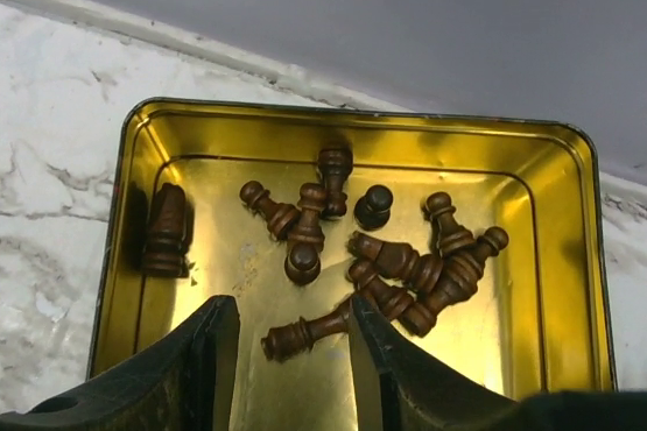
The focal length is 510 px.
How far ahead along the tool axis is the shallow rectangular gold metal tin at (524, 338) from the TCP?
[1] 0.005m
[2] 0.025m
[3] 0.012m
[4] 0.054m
2
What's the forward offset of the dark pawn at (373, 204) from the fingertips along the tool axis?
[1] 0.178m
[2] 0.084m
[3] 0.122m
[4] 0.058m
4
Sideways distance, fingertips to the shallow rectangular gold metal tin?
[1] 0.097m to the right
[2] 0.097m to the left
1
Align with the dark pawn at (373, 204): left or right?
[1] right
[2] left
1
